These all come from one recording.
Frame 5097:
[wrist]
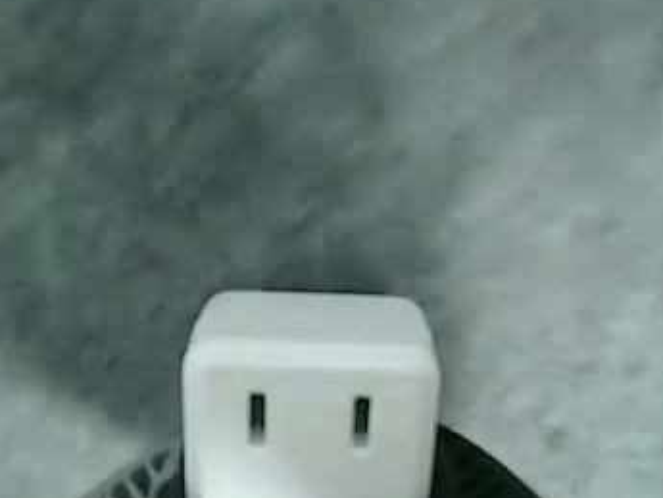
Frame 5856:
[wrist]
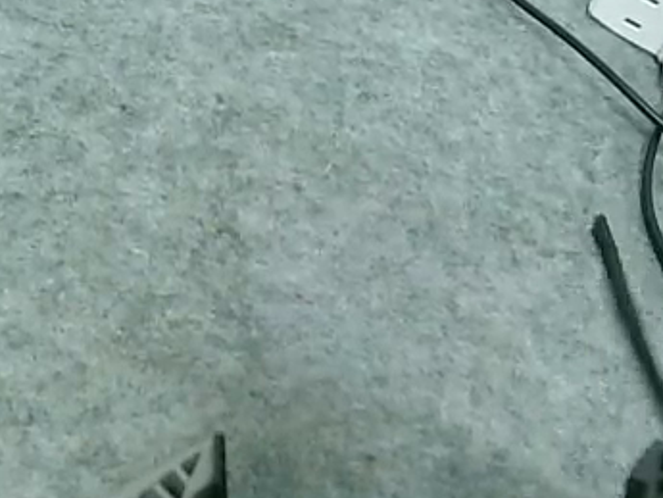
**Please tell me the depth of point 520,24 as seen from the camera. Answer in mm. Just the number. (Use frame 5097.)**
116

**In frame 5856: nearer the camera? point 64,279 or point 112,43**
point 64,279

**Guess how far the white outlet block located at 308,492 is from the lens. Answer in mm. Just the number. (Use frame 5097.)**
106

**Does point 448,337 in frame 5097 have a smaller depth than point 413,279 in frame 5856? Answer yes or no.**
yes

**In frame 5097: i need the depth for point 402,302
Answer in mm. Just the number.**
122

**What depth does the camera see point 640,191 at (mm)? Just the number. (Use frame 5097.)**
124

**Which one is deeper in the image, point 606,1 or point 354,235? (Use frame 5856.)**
point 606,1

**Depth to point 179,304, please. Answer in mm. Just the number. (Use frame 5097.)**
127

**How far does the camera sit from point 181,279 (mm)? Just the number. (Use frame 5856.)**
226

